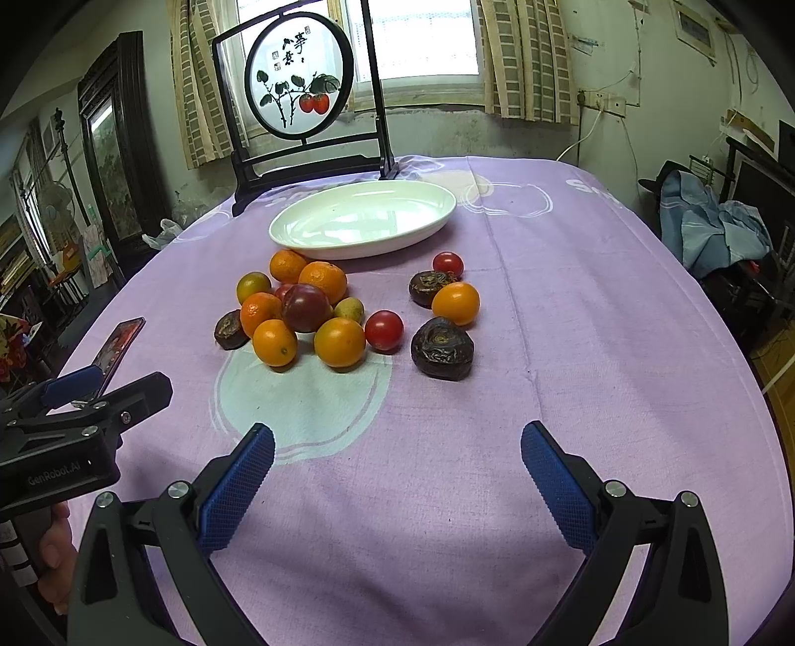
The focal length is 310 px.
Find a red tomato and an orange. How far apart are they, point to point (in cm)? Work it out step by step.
Red tomato: pixel (385, 326), depth ≈ 22.7 cm
Orange: pixel (341, 337), depth ≈ 21.3 cm
Offset in the image plane ≈ 3.2 cm
Depth offset = 22.7 − 21.3 = 1.4 cm
Total distance = √(offset in the image plane² + depth offset²) = √(3.2² + 1.4²) = 3.5 cm
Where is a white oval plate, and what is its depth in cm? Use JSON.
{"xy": [365, 218], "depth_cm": 41.6}
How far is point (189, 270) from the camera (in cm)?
39.9
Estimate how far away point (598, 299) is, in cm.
24.8
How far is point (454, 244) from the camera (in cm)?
34.7
